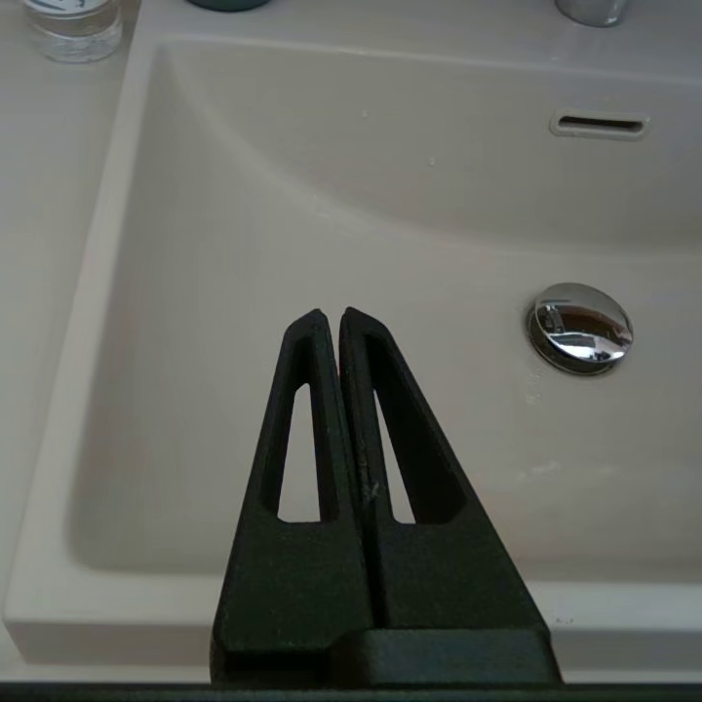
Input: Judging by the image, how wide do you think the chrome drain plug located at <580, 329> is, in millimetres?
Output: ~69 mm
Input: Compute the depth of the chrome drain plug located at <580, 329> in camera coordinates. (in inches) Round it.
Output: ~17 in
